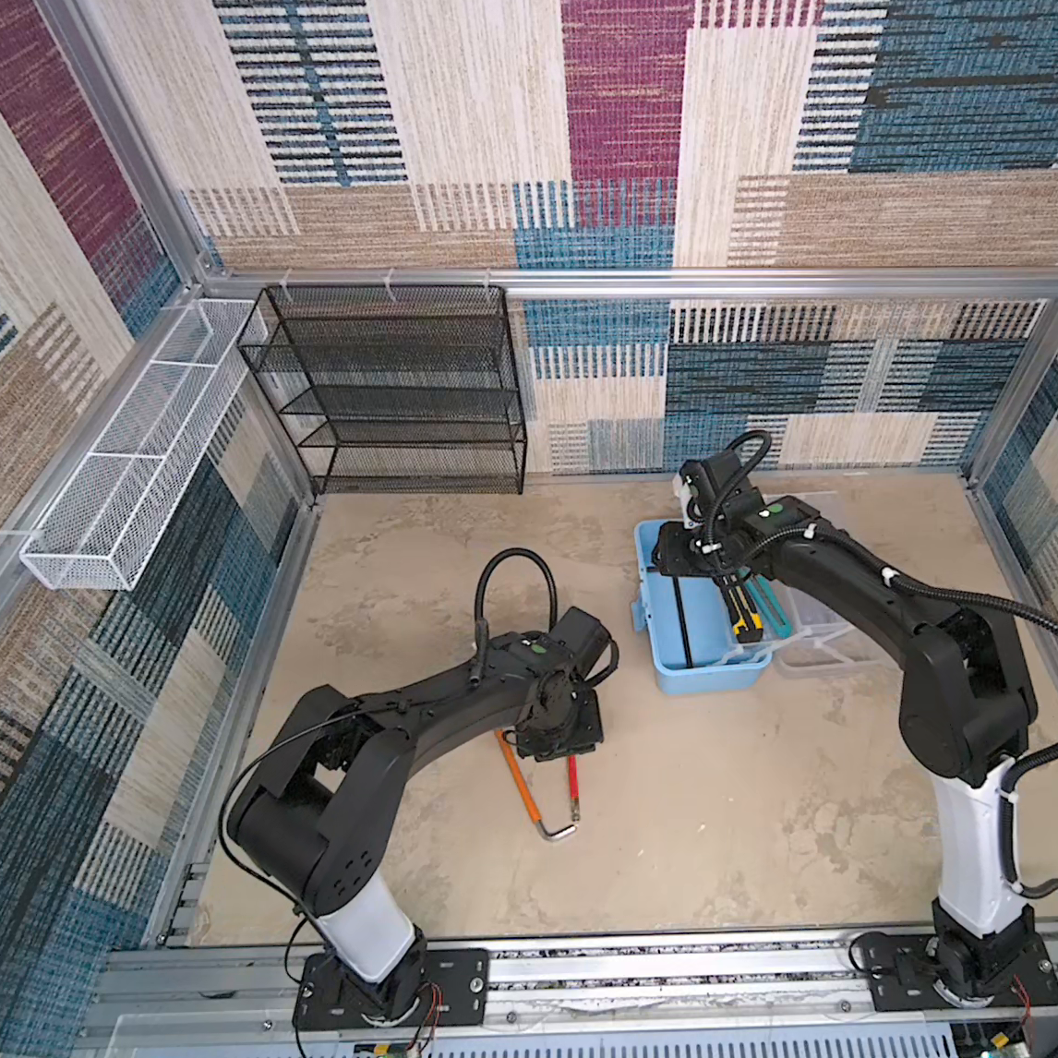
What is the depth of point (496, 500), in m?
1.22
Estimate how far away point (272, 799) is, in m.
0.48
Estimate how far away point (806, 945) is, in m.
0.79
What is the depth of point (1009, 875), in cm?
61.2
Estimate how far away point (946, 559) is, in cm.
112.5
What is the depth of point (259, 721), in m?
0.96
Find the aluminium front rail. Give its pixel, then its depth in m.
(723, 1008), 0.738 m
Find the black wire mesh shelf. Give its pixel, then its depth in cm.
(371, 389), 112.5 cm
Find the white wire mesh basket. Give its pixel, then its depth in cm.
(198, 369), 89.9 cm
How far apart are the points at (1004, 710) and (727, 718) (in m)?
0.44
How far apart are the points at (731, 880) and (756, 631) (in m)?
0.30
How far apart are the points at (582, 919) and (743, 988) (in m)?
0.19
